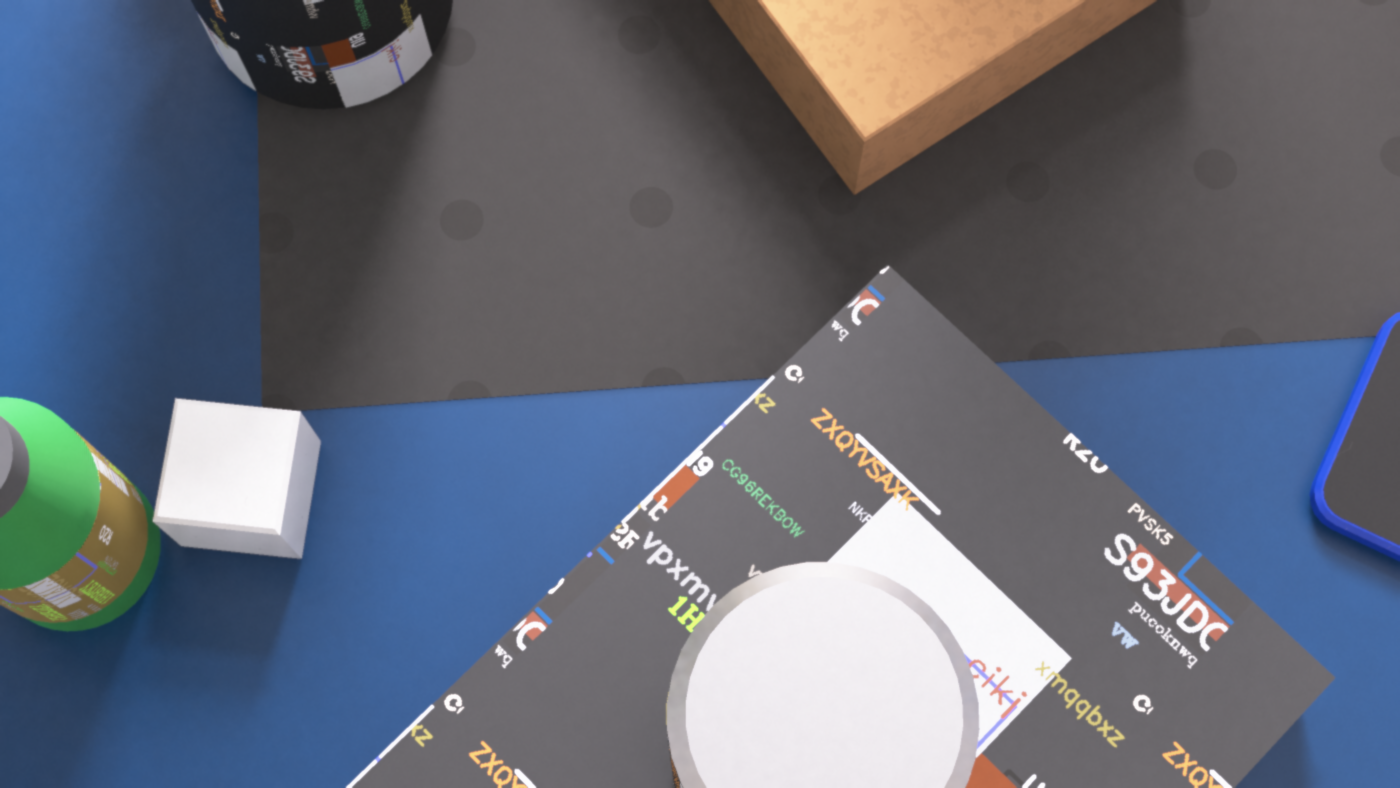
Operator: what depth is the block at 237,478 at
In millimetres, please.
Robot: 569
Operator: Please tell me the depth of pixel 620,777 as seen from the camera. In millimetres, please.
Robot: 555
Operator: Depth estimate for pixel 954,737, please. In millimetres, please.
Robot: 436
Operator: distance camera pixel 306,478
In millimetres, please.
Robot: 593
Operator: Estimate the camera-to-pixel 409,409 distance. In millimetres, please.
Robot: 611
